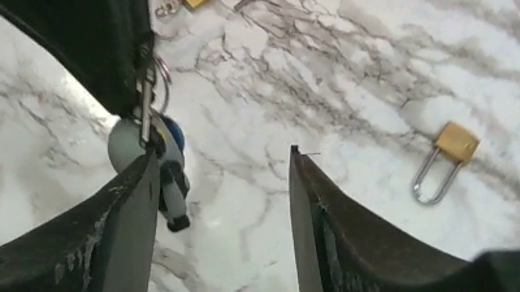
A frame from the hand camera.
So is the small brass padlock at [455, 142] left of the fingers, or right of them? Right for the small brass padlock at [455, 142].
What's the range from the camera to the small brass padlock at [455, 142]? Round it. Around 41 cm.
